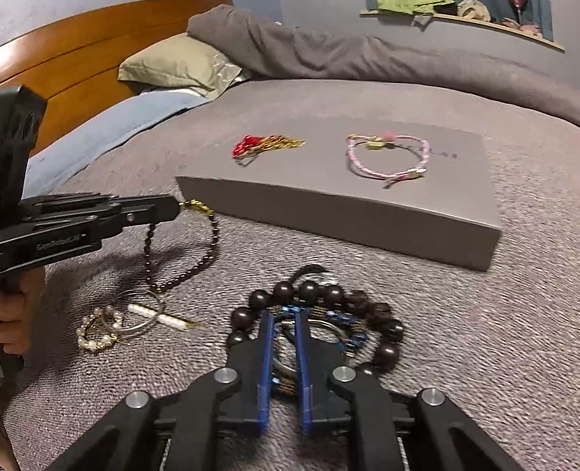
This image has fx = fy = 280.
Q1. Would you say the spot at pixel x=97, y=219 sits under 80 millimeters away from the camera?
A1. No

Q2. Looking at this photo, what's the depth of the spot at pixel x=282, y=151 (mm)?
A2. Approximately 270 millimeters

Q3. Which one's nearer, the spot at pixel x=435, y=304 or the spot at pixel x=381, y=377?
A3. The spot at pixel x=381, y=377

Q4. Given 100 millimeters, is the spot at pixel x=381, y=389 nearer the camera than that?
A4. Yes

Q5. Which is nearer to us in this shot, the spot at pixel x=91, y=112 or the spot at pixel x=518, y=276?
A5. The spot at pixel x=518, y=276

